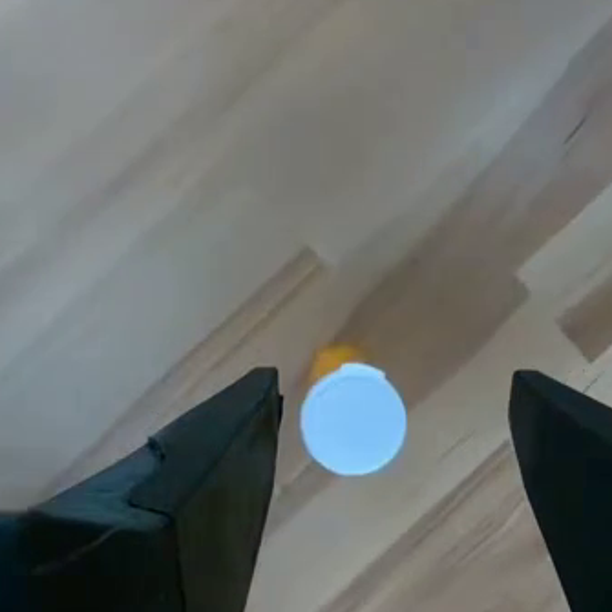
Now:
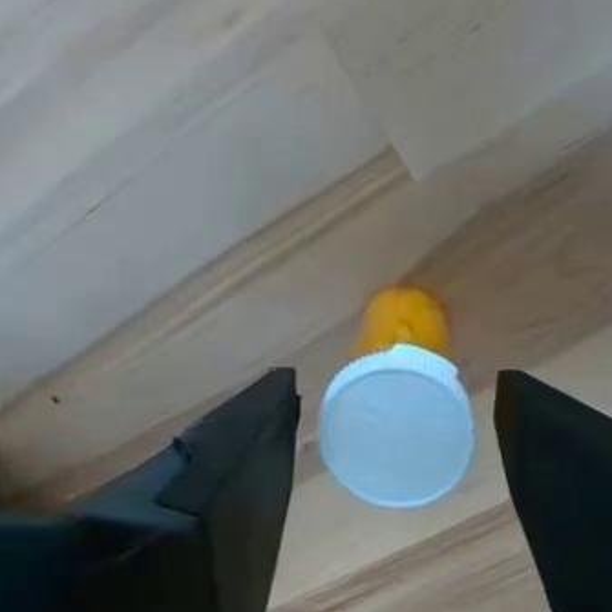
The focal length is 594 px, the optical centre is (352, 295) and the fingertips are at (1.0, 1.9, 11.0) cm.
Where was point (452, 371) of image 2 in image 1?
[385, 377]
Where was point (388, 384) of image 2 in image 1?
[344, 388]
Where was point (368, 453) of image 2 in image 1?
[336, 438]
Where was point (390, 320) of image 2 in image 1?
[334, 361]
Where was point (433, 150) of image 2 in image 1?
[339, 244]
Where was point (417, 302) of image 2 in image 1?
[348, 350]
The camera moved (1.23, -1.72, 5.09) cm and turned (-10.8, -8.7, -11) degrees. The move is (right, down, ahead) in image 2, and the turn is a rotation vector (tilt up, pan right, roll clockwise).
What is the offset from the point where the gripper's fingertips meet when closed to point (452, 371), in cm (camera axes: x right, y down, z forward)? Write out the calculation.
In image 1: (385, 377)
Lens distortion: small
Without the rotation = (385, 377) rotated by (10.8, 8.7, 11) degrees = (470, 279)
Disparity in y = 279 - 371 = -92 px
Pixels from centre = 279 - 295 = -16 px
Depth = (focal length × move down - pixels from centre × move ahead) / disparity = (594 × (-1.72) - (-16) × 5.09) / (-92) = (-1021.68 - (-81.44)) / (-92) = -940.24 / (-92) = 10.2 cm
Right of the camera = (x - centre x) × depth / focal length = (452 - 352) × 10.2 / 594 = 1.7 cm
Down from the camera = (y - centre y) × depth / focal length = (371 - 295) × 10.2 / 594 = 1.3 cm
From the fingertips = (right, down, depth) - fingertips = (1.7, 1.3, 10.2) - (1.0, 1.9, 11.0) = (0.7, -0.6, -0.8) cm
Between the fingers? yes
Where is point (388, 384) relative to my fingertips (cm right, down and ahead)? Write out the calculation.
In image 1: (344, 388)
Lens distortion: small
Without the rotation = (344, 388) rotated by (10.8, 8.7, 11) degrees = (427, 281)
Disparity in y = 281 - 384 = -103 px
Pixels from centre = 281 - 295 = -14 px
Depth = (focal length × move down - pixels from centre × move ahead) / disparity = (594 × (-1.72) - (-14) × 5.09) / (-103) = (-1021.68 - (-71.26)) / (-103) = -950.42 / (-103) = 9.2 cm
Right of the camera = (x - centre x) × depth / focal length = (388 - 352) × 9.2 / 594 = 0.6 cm
Down from the camera = (y - centre y) × depth / focal length = (384 - 295) × 9.2 / 594 = 1.4 cm
From the fingertips = (right, down, depth) - fingertips = (0.6, 1.4, 9.2) - (1.0, 1.9, 11.0) = (-0.4, -0.5, -1.8) cm
Between the fingers? maybe
